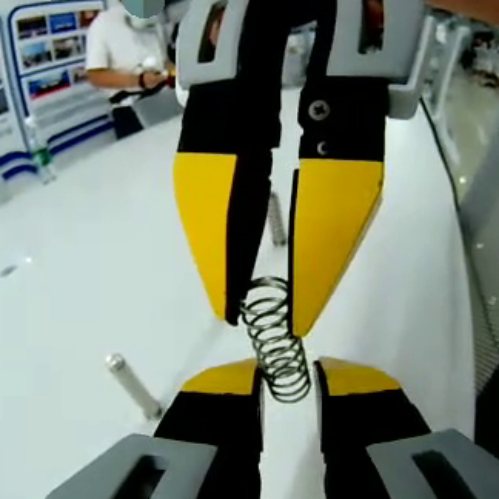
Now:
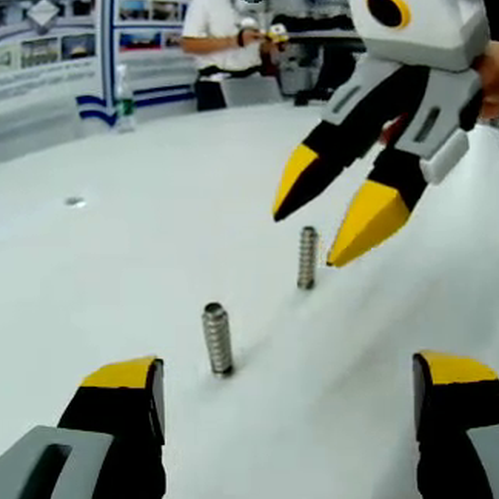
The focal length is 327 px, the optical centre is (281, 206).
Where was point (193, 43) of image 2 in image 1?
[98, 75]
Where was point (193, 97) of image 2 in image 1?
[110, 128]
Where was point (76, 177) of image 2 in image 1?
[7, 244]
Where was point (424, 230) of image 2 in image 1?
hidden
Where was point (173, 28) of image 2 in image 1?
[77, 63]
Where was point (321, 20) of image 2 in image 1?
hidden
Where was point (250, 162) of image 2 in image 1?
[165, 182]
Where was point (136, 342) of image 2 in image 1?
[79, 403]
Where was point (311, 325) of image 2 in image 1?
[237, 346]
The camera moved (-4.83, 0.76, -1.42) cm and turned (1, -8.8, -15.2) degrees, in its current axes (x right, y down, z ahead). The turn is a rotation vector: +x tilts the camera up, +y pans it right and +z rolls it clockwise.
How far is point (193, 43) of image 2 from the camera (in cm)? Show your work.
In image 1: (98, 75)
Lens distortion: too large to triangulate
Depth ≈ 139.6 cm
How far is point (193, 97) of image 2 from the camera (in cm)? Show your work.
In image 1: (110, 128)
Lens distortion: too large to triangulate
Depth ≈ 264.4 cm
